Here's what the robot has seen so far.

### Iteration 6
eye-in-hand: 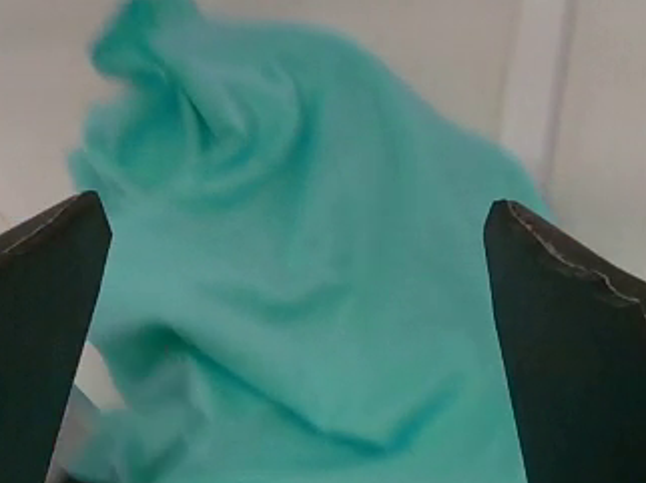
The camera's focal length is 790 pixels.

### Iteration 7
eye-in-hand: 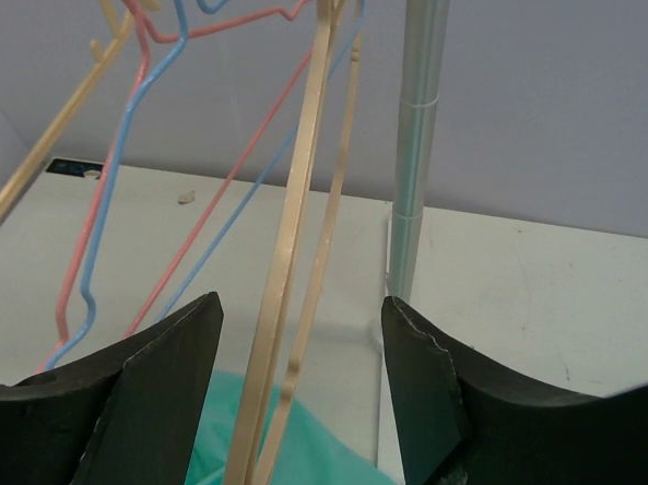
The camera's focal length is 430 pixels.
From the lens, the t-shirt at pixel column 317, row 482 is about 42 cm away.
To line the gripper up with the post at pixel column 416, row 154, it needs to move 7 cm right.
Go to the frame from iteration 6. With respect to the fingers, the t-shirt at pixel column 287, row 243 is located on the left.
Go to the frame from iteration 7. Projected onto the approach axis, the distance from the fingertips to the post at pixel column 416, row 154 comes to 14 cm.
